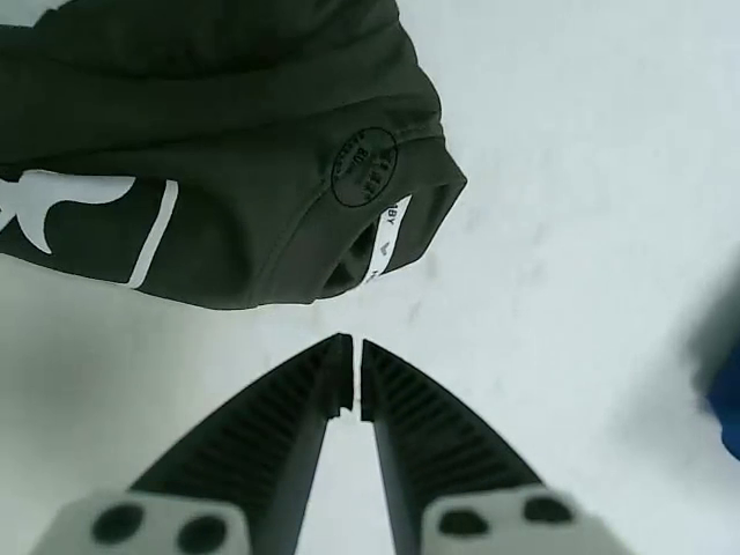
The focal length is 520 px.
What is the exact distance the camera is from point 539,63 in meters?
0.21

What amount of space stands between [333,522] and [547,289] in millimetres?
144

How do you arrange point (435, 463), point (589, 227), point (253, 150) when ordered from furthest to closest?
point (589, 227) > point (253, 150) > point (435, 463)

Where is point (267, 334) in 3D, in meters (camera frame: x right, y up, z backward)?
(-0.049, -0.025, -0.225)

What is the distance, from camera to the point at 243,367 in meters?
0.23

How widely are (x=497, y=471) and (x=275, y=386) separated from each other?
0.165 ft

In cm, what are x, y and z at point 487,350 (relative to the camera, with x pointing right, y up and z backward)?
(4.6, -3.2, -22.7)

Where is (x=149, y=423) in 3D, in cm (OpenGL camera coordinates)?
(-10.3, -6.5, -23.2)

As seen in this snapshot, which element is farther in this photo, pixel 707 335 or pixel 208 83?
pixel 707 335

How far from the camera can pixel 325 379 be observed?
12.0 centimetres

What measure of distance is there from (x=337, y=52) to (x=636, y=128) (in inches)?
4.93

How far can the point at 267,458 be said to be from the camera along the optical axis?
3.59 inches

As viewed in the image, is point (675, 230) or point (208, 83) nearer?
point (208, 83)

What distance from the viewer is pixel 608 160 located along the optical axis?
0.700 ft

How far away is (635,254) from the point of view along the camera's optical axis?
0.22m

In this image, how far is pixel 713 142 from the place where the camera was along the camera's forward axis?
0.697 feet

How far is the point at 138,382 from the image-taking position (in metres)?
0.23

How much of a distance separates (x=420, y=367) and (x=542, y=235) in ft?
0.25

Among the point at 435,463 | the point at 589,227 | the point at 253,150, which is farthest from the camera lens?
the point at 589,227

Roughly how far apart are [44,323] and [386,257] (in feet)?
0.51

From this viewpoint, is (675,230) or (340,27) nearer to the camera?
(340,27)

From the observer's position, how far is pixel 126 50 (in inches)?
6.82

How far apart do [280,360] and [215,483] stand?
0.476 ft
